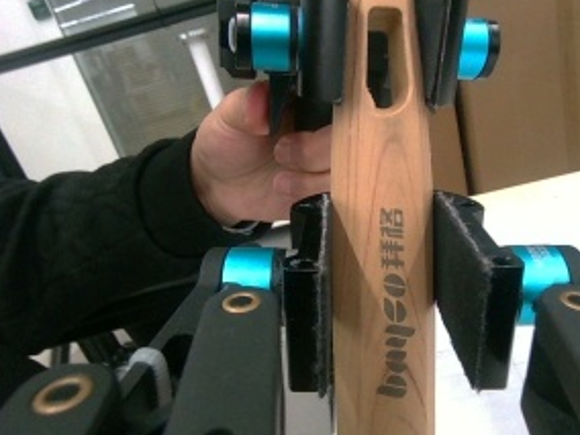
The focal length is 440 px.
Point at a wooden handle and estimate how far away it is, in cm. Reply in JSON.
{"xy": [380, 150], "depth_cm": 8.9}
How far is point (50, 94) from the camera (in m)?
2.530
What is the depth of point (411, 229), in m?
0.092
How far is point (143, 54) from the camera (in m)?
2.479
